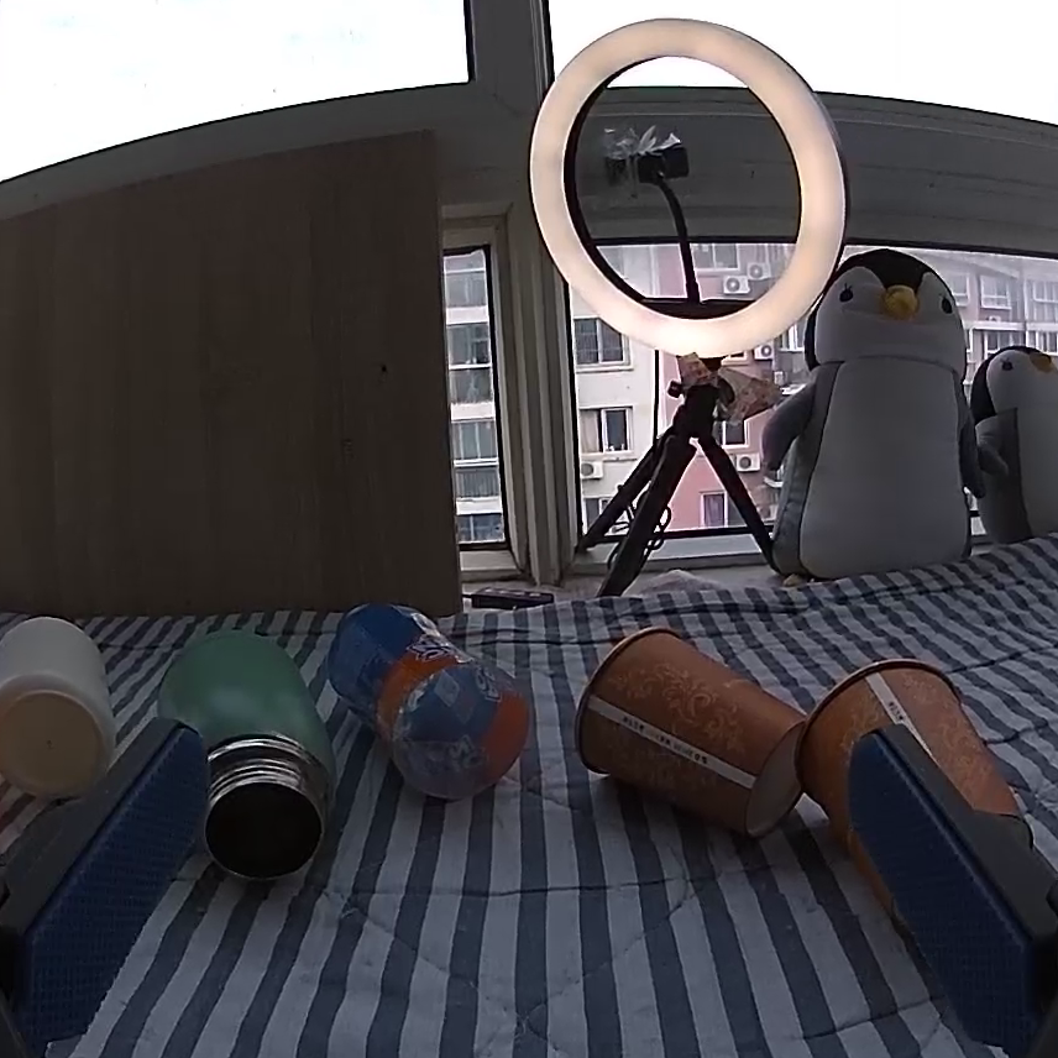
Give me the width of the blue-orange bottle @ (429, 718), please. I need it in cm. 5.5 cm
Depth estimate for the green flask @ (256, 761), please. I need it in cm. 25.5 cm
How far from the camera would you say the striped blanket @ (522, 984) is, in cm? 20.5 cm
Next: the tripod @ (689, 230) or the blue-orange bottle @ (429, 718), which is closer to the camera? the blue-orange bottle
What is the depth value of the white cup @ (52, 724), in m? 0.302 m
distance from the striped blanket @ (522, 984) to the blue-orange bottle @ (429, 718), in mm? 126 mm
